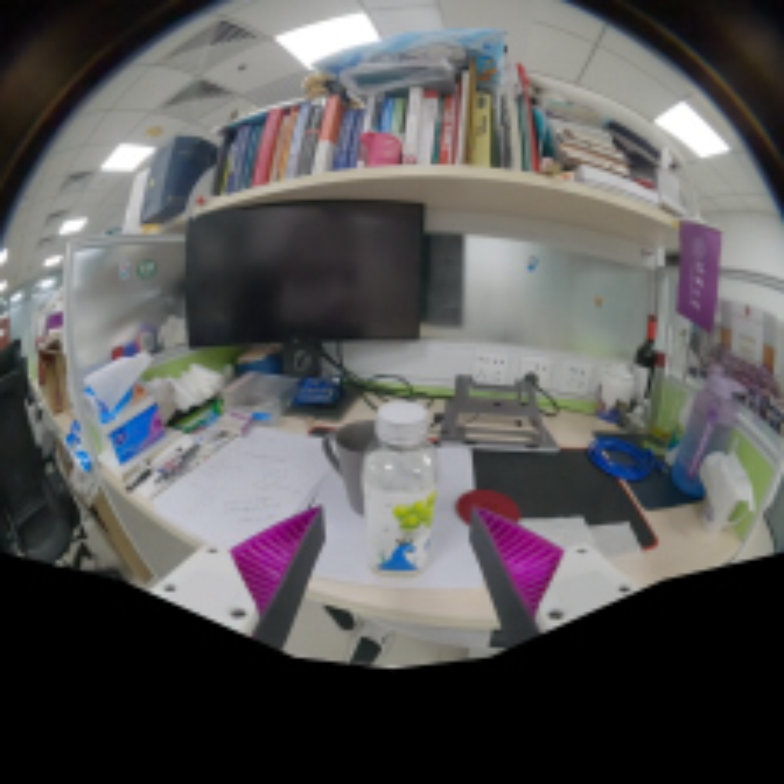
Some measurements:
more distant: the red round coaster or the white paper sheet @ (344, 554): the red round coaster
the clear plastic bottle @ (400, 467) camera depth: 21 cm
